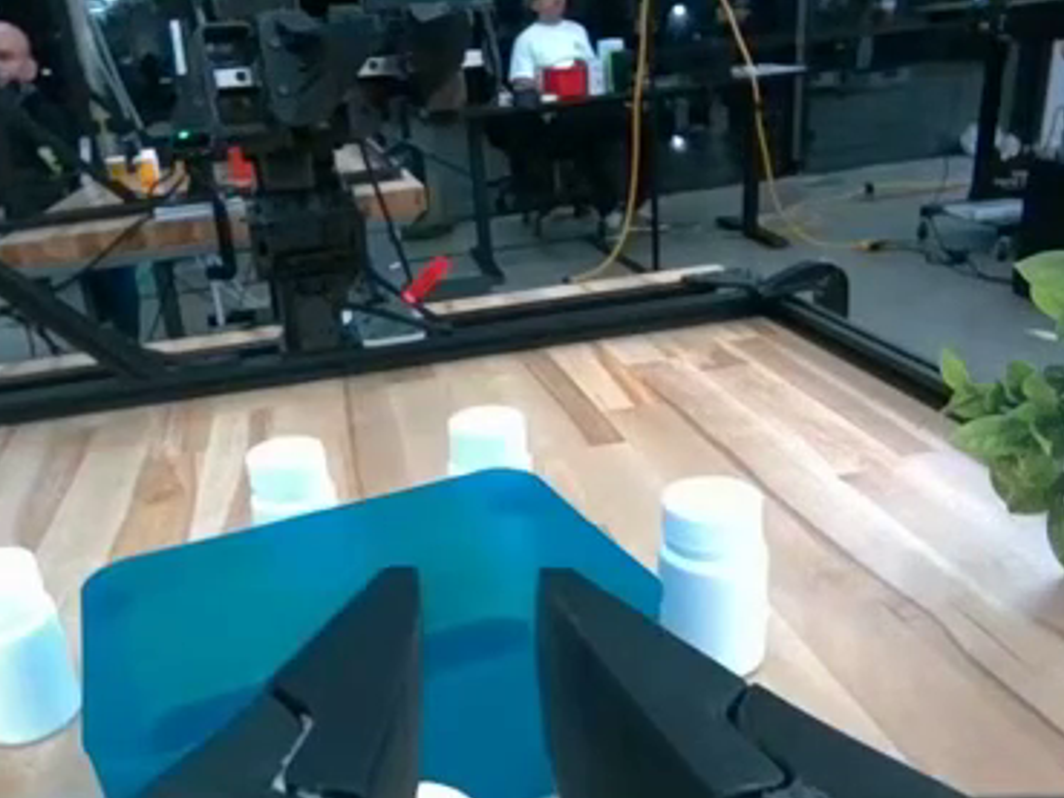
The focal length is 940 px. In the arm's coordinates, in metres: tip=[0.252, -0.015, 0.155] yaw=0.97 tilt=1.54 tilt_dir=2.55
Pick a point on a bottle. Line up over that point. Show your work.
Bottle: pixel (716, 560)
Spot straight below the gripper: below the image
Offset right in the image ≈ 0.083 m
Offset up in the image ≈ 0.206 m
Image right, in the arm's axes = (cos(yaw), sin(yaw)) = (cos(0.97), sin(0.97)) = (0.565, 0.825)
Image up, in the arm's axes = (-sin(yaw), cos(yaw)) = (-0.825, 0.565)
Move = offset right × image right + offset up × image up = 0.083 × (0.565, 0.825) + 0.206 × (-0.825, 0.565) = (-0.123, 0.185) m
Goal = tip + move = (0.252, -0.015) + (-0.123, 0.185) = (0.129, 0.170) m
Length of the move = √((-0.123)² + 0.185²) = 0.222 m
Already lined up (within 0.02 m)? 0.222 ≥ 0.02, so no
